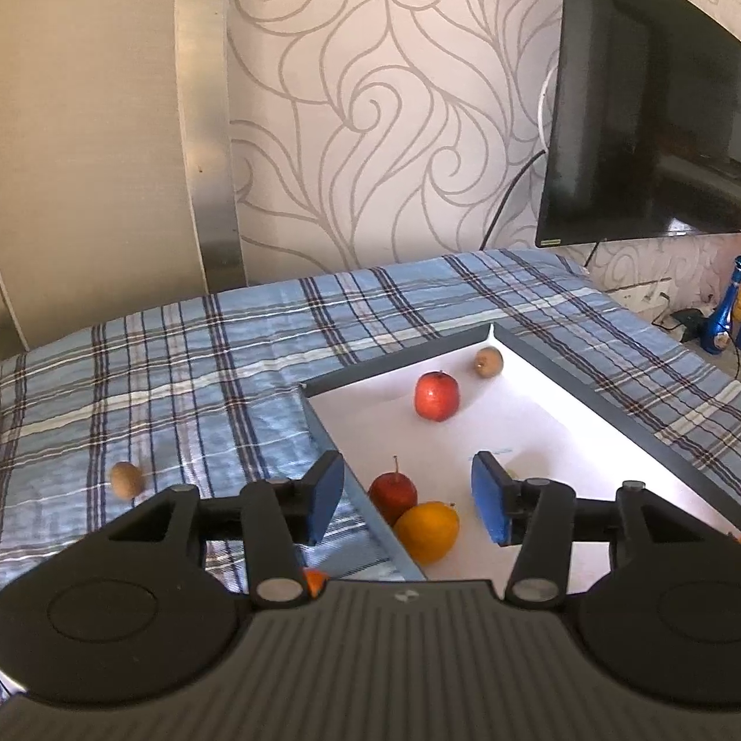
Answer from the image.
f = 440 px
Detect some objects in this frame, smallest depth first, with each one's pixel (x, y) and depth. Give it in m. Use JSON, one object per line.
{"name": "orange fruit", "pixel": [427, 531], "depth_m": 0.210}
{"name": "red apple", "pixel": [393, 493], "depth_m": 0.229}
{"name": "brown longan fruit", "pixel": [127, 480], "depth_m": 0.237}
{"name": "red apple", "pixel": [437, 398], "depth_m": 0.301}
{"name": "brown longan fruit", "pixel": [488, 362], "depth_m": 0.350}

